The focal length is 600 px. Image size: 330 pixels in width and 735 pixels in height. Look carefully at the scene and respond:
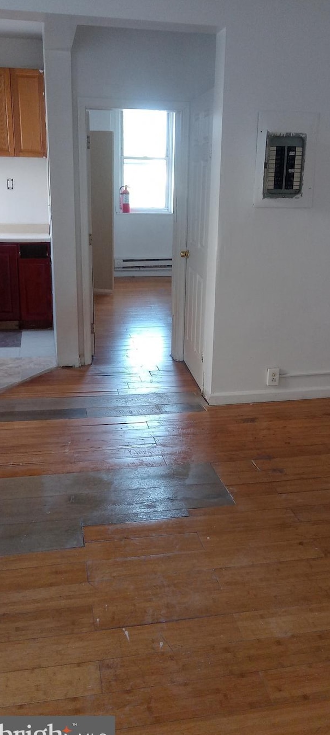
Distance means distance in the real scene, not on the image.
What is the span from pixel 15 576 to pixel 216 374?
2.13m

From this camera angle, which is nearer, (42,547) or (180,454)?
(42,547)

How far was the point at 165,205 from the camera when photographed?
30.6 ft

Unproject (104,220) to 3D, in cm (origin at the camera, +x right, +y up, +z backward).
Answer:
(-77, 186, -764)

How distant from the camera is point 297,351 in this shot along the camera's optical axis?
13.8 feet

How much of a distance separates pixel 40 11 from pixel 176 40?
5.09ft

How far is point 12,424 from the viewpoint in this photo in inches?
149

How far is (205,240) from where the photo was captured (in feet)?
13.7

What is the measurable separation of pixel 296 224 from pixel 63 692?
3.06 m

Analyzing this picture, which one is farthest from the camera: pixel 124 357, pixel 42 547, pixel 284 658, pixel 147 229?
pixel 147 229

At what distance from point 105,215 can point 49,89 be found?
3403mm

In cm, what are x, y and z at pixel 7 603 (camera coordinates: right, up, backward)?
(-58, -87, -223)

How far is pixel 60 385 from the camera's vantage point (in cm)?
449

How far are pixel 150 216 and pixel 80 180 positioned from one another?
4.58 metres

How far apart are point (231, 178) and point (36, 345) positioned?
2.52 meters

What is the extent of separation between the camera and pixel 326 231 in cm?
399

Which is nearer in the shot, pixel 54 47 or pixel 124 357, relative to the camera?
pixel 54 47

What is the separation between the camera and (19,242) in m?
5.69

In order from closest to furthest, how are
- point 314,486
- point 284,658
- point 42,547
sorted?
1. point 284,658
2. point 42,547
3. point 314,486

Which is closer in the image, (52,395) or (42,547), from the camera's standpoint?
(42,547)

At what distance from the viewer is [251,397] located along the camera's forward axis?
4204 millimetres

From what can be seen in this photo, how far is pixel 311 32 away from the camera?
3611mm

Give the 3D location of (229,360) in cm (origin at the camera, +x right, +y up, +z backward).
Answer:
(44, 5, -410)
